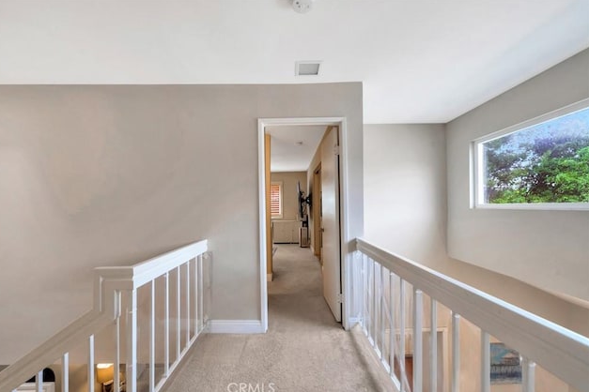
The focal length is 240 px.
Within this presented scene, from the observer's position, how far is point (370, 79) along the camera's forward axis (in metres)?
2.21

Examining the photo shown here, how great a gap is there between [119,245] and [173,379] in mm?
1235

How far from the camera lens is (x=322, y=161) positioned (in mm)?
3037

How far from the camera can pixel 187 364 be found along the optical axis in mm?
1723

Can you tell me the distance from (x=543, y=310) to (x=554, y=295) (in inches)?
9.5

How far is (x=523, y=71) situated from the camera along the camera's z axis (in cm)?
217

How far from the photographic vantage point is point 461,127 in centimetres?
329

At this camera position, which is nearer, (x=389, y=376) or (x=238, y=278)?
(x=389, y=376)

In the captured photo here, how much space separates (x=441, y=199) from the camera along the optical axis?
141 inches

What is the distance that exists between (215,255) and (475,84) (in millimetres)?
3006

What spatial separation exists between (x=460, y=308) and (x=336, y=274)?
1.48m

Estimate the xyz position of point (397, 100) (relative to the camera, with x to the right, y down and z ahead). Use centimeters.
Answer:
(116, -107, 274)

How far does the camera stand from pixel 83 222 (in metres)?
2.17

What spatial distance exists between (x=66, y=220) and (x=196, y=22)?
6.73ft

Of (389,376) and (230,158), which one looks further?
(230,158)

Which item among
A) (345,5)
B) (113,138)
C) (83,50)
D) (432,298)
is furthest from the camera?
(113,138)

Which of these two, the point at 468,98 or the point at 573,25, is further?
the point at 468,98

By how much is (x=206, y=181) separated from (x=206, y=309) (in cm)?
114

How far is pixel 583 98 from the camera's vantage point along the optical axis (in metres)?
1.91

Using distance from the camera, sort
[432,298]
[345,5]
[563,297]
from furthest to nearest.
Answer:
[563,297]
[345,5]
[432,298]

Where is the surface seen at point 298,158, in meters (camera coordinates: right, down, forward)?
(0.08, -0.83, 5.45)

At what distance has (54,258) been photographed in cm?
215

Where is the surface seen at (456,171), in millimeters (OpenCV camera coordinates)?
(2269, -349, 3409)
